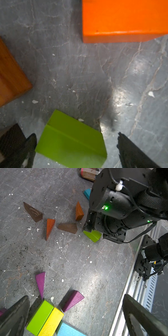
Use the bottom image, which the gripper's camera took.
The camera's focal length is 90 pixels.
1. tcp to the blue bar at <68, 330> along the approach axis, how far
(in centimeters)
6.0 cm
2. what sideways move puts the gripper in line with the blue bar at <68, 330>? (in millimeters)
19 mm to the left
